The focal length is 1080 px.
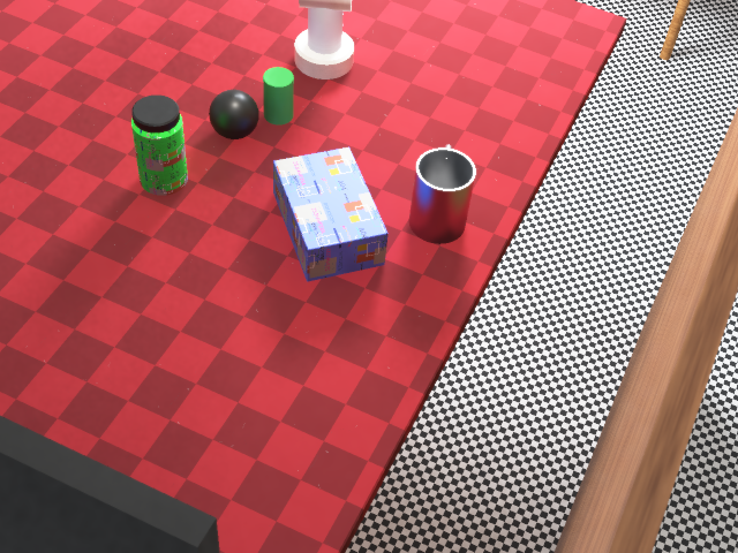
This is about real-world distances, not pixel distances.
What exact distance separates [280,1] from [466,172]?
19.92 inches

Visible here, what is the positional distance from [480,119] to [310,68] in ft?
0.834

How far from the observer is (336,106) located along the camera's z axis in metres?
1.541

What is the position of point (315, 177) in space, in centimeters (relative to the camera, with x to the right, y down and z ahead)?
(-6.7, -12.4, 136.4)

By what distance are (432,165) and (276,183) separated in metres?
0.202

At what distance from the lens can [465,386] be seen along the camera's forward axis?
2109 millimetres

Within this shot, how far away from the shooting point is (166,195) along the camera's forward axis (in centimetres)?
140.5

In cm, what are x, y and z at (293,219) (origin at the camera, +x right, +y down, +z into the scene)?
(-9.3, -7.0, 133.4)

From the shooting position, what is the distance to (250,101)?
1.451m

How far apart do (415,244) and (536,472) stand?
0.775 meters

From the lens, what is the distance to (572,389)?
211.9cm

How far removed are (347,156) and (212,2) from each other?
43.9 centimetres

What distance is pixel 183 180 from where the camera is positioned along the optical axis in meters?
1.408

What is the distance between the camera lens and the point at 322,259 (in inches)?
51.64

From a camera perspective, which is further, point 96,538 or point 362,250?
point 362,250

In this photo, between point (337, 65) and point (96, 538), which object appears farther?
point (337, 65)

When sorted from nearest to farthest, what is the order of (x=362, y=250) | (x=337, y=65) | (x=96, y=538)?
(x=96, y=538)
(x=362, y=250)
(x=337, y=65)

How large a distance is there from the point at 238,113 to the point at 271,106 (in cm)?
6.4

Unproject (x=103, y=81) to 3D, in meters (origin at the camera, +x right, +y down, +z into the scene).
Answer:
(-0.374, -0.276, 1.543)

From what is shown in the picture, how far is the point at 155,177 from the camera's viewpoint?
1.380 m

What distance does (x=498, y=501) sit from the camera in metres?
1.955

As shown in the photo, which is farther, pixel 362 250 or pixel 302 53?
pixel 302 53

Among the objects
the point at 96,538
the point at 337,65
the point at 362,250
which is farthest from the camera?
the point at 337,65
